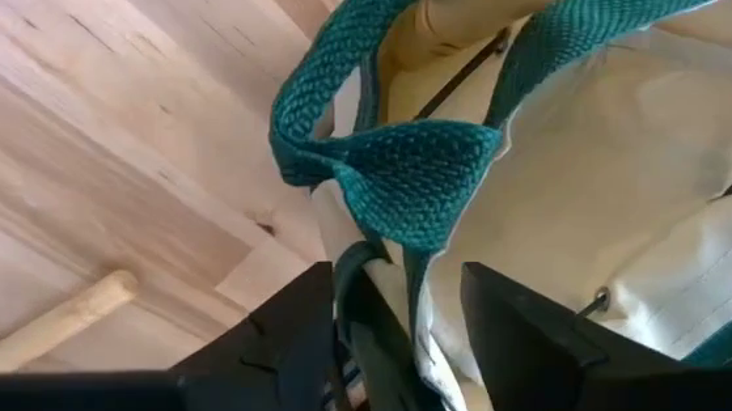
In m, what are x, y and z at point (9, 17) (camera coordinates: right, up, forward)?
(-0.140, 0.074, 0.165)

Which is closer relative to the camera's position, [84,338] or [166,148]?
[166,148]

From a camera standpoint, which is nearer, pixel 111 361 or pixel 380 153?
pixel 380 153

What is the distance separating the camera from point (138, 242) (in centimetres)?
21.6

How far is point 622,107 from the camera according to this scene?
0.702 ft

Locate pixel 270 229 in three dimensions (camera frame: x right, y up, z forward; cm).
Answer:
(-5.3, -1.3, 23.4)

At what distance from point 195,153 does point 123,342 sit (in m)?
0.119

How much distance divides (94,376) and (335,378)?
25.3 cm

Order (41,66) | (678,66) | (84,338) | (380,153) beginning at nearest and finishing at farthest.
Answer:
(380,153) → (41,66) → (678,66) → (84,338)

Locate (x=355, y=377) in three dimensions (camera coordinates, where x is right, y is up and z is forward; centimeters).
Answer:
(-0.7, -11.2, 27.6)

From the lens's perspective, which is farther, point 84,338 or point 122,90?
point 84,338

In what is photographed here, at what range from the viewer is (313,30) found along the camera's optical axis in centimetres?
19.9

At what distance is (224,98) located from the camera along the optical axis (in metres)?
0.200

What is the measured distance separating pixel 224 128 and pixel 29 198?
9.4 cm

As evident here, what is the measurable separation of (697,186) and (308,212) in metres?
0.194

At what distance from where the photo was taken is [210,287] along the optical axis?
0.238 m

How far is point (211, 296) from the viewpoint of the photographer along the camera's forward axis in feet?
0.789

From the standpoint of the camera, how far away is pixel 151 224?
0.702ft

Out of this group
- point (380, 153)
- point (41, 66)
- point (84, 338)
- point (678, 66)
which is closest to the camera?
point (380, 153)

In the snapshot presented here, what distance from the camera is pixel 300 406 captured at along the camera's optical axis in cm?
7.1

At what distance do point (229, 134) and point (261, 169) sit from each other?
2.4 cm

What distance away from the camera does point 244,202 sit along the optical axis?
22.4 centimetres

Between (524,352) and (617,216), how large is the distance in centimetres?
17.6
